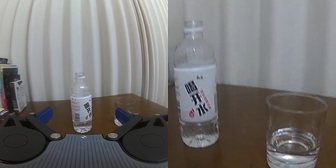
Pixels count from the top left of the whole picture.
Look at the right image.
The real-world distance between point <216, 132> and point <305, 113> is approximately 0.152 m.
The real-world distance between point <258, 84> and point <313, 157> is approximately 0.466 m.
The real-world distance between point <254, 11> and point <249, 132> is approximately 0.413 m.
Relative to the camera, point <305, 113> sits at a depth of 0.229 m.
The depth of point <254, 11> is 0.652 m.
Measured from the camera, the closer of point <258, 84> and point <249, 132> is point <249, 132>.
By my estimate, point <216, 132> is 0.327 m from the camera.
By my estimate, point <261, 125> is 0.388 m from the camera.
